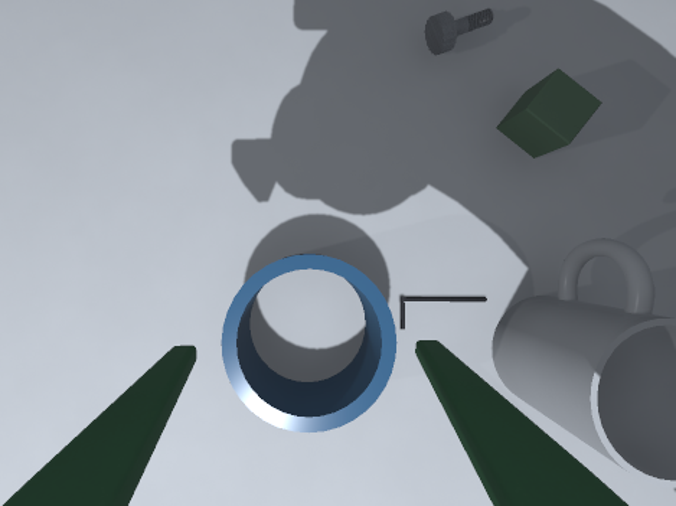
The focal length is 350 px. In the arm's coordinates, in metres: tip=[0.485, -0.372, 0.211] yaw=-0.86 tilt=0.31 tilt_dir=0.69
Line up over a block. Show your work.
Block: at (549, 114)
Going straight down, the gripper lands at: (303, 297)
Error right in the picture ~ 0.148 m
Error up in the picture ~ 0.109 m
Picture right, in the arm's axes = (cos(yaw), sin(yaw)) = (cos(-0.86), sin(-0.86)) = (0.652, -0.758)
Picture up, in the arm's axes = (-sin(yaw), cos(yaw)) = (0.758, 0.652)
Move = error right * picture right + error up * picture up = 0.148 * (0.652, -0.758) + 0.109 * (0.758, 0.652) = (0.179, -0.041) m
Goal = tip + move = (0.485, -0.372) + (0.179, -0.041) = (0.664, -0.413) m
Distance to move = sqrt(0.179**2 + (-0.041)**2) = 0.184 m
Lined up already (within 0.02 m)? 0.184 >= 0.02, so no
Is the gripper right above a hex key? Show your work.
Hex key: at (431, 299)
Going straight down, the gripper lands at: (303, 297)
Error right in the picture ~ 0.084 m
Error up in the picture ~ -0.001 m
Picture right, in the arm's axes = (cos(yaw), sin(yaw)) = (cos(-0.86), sin(-0.86)) = (0.652, -0.758)
Picture up, in the arm's axes = (-sin(yaw), cos(yaw)) = (0.758, 0.652)
Move = error right * picture right + error up * picture up = 0.084 * (0.652, -0.758) + (-0.001) * (0.758, 0.652) = (0.054, -0.064) m
Goal = tip + move = (0.485, -0.372) + (0.054, -0.064) = (0.539, -0.436) m
Distance to move = sqrt(0.054**2 + (-0.064)**2) = 0.084 m
Lined up (within 0.02 m)? 0.084 >= 0.02, so no
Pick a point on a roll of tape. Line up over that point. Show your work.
Roll of tape: at (319, 395)
Going straight down, the gripper lands at: (303, 297)
Error right in the picture ~ 0.009 m
Error up in the picture ~ -0.054 m
Picture right, in the arm's axes = (cos(yaw), sin(yaw)) = (cos(-0.86), sin(-0.86)) = (0.652, -0.758)
Picture up, in the arm's axes = (-sin(yaw), cos(yaw)) = (0.758, 0.652)
Move = error right * picture right + error up * picture up = 0.009 * (0.652, -0.758) + (-0.054) * (0.758, 0.652) = (-0.035, -0.042) m
Goal = tip + move = (0.485, -0.372) + (-0.035, -0.042) = (0.450, -0.414) m
Distance to move = sqrt((-0.035)**2 + (-0.042)**2) = 0.055 m
Lined up already (within 0.02 m)? 0.055 >= 0.02, so no
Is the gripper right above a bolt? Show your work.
Bolt: at (448, 29)
Going straight down, the gripper lands at: (303, 297)
Error right in the picture ~ 0.095 m
Error up in the picture ~ 0.168 m
Picture right, in the arm's axes = (cos(yaw), sin(yaw)) = (cos(-0.86), sin(-0.86)) = (0.652, -0.758)
Picture up, in the arm's axes = (-sin(yaw), cos(yaw)) = (0.758, 0.652)
Move = error right * picture right + error up * picture up = 0.095 * (0.652, -0.758) + 0.168 * (0.758, 0.652) = (0.189, 0.038) m
Goal = tip + move = (0.485, -0.372) + (0.189, 0.038) = (0.674, -0.334) m
Distance to move = sqrt(0.189**2 + 0.038**2) = 0.193 m
Lined up (within 0.02 m)? 0.193 >= 0.02, so no
